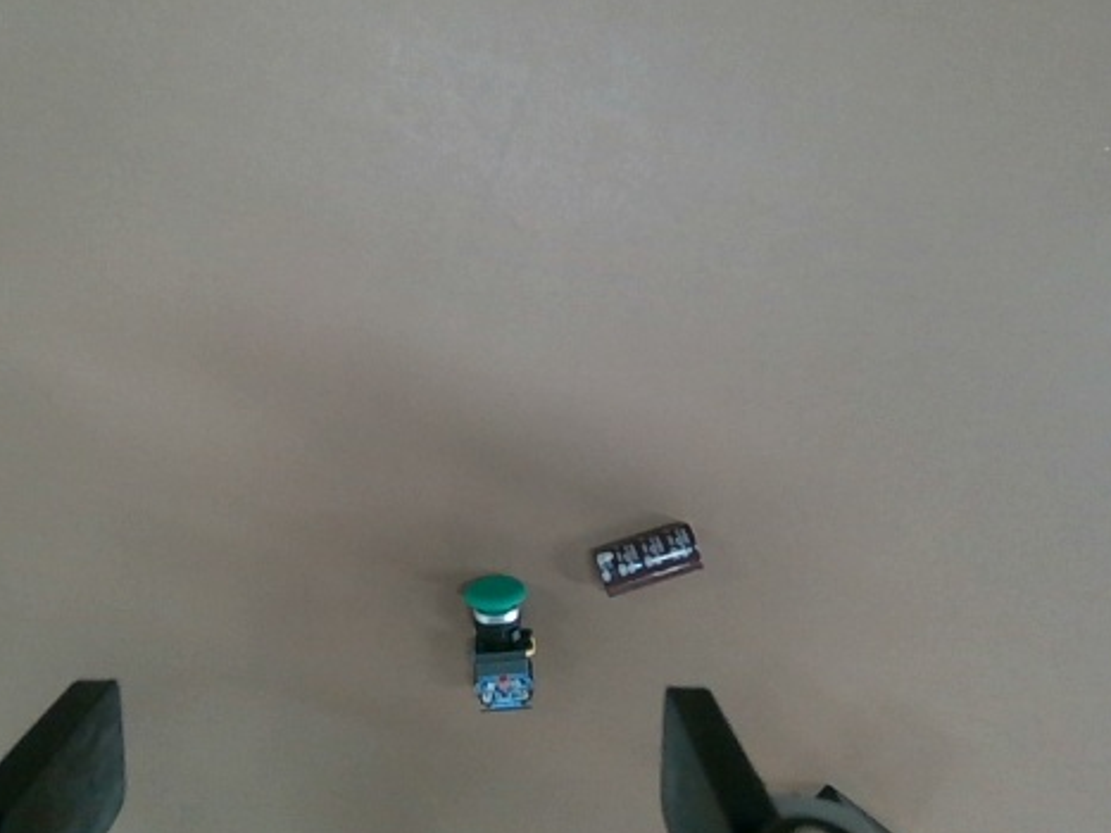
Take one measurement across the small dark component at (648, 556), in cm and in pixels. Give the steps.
Physical span ≈ 6.2 cm
Endpoints: (597, 573), (695, 542)
Span in the image = √((695 − 597)² + (573 − 542)²) = 103 px
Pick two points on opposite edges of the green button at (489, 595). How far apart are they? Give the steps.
Physical span ≈ 3.7 cm
Endpoints: (465, 595), (524, 595)
Span in the image = 524 − 465 = 59 px
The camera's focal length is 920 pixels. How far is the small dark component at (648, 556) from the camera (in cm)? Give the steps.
Depth = focal length × physical span / span in the image = 920 × 6.2 / 103 = 55.4 cm
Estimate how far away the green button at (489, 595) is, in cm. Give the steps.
Depth = focal length × physical span / span in the image = 920 × 3.7 / 59 = 57.7 cm
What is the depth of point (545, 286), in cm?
56.0
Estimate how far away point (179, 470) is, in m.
0.586
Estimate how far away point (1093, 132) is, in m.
0.534
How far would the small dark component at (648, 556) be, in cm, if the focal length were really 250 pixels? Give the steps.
Depth = focal length × physical span / span in the image = 250 × 6.2 / 103 = 15.0 cm
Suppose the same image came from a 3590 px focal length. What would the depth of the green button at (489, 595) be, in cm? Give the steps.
Depth = focal length × physical span / span in the image = 3590 × 3.7 / 59 = 225.1 cm
